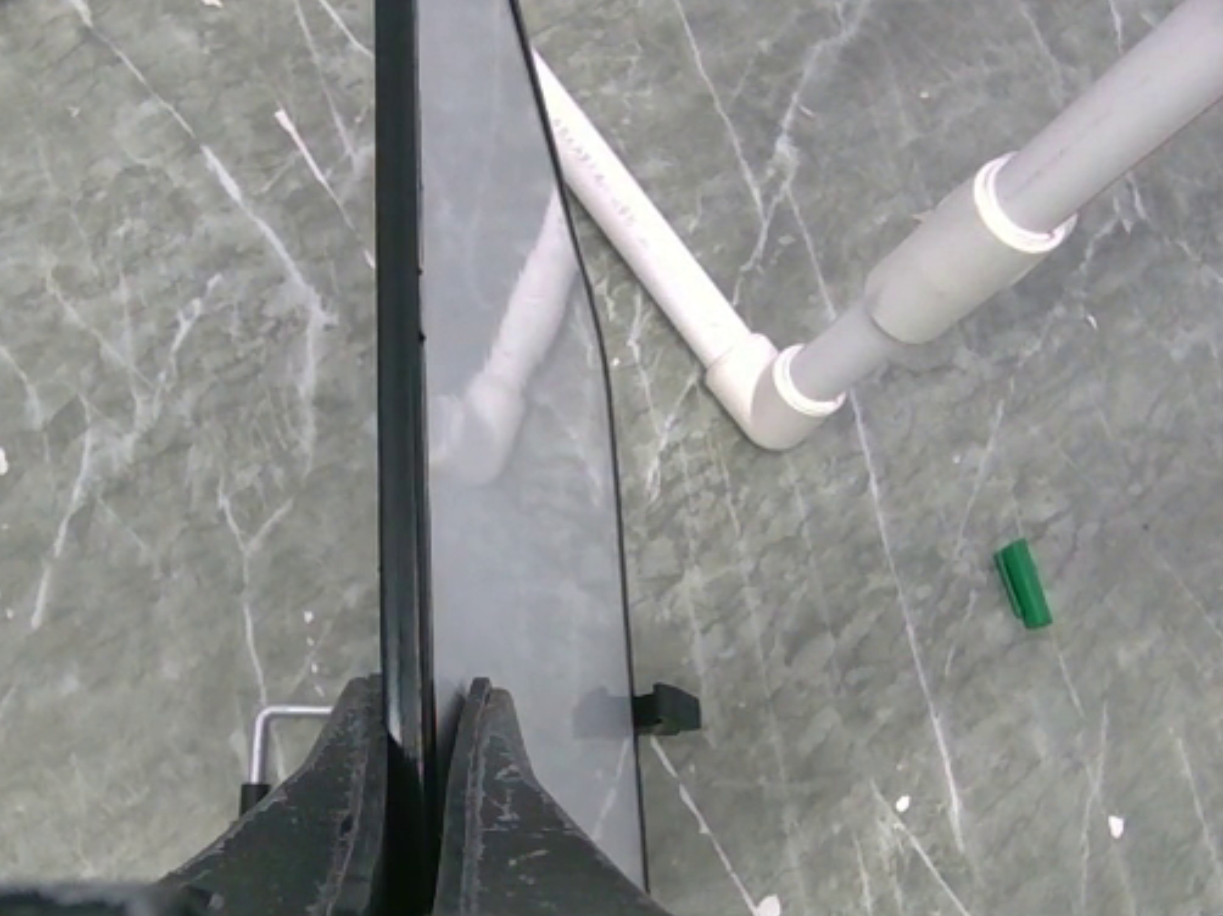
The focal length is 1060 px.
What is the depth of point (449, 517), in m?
0.143
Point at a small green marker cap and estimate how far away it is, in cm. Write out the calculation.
Pixel: (1014, 559)
Opposite edges: (1009, 545), (1038, 628)
Size in pixels = sqrt((1038 - 1009)^2 + (628 - 545)^2) = 88 px
Real size: about 4.0 cm
Distance from the camera = focal length * real size / size in pixels = 1060 * 4.0 / 88 = 48.2 cm
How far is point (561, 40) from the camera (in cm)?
53.0
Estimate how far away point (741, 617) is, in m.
0.459
